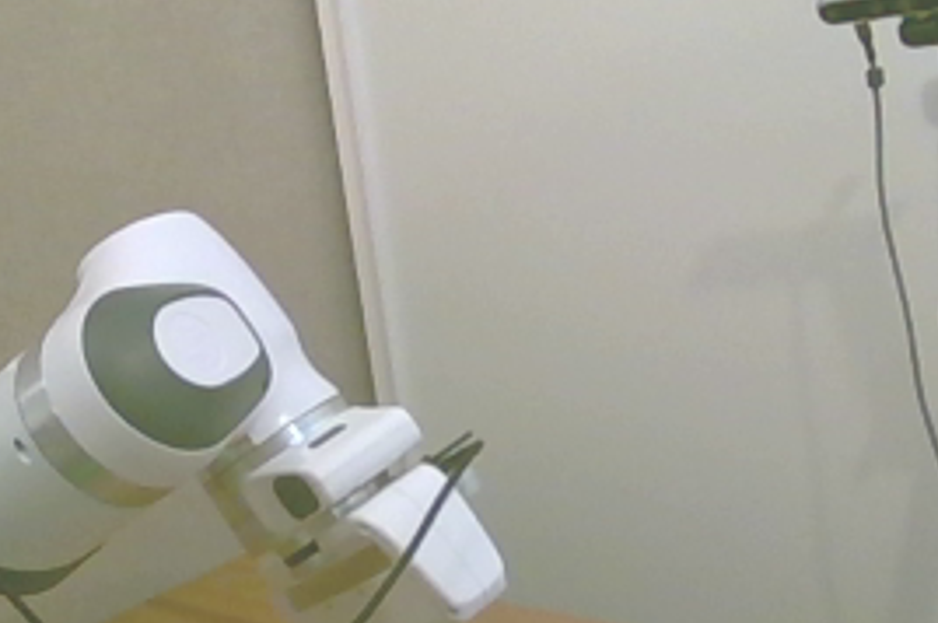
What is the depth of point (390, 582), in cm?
67.7
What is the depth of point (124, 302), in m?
0.62
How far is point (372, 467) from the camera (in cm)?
65.6
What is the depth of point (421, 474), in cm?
66.1
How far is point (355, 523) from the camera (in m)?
0.65
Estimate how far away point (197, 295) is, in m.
0.65
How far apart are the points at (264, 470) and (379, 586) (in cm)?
8.1
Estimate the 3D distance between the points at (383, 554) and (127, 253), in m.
0.19
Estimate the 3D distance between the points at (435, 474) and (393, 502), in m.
0.03
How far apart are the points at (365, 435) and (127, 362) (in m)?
0.12
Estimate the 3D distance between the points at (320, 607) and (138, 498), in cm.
15.3
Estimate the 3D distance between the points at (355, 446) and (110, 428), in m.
0.12
